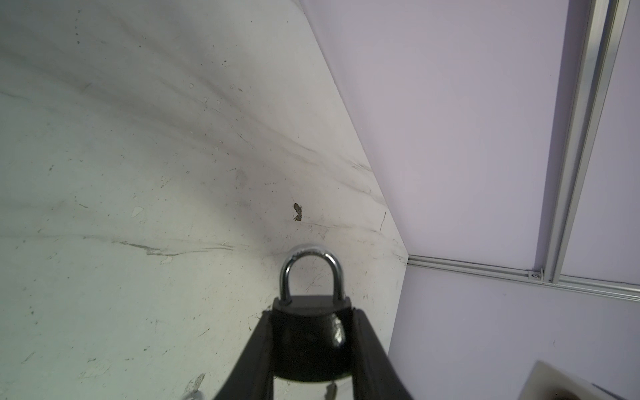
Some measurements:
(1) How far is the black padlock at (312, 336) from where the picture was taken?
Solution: 8.2 centimeters.
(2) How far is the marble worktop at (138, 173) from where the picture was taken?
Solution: 22.1 centimeters.
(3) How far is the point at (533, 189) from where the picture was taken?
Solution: 50.2 centimeters.
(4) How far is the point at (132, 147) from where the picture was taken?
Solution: 21.8 centimeters.
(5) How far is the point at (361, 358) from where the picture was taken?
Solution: 7.1 centimeters.
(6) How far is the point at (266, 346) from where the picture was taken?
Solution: 7.5 centimeters.
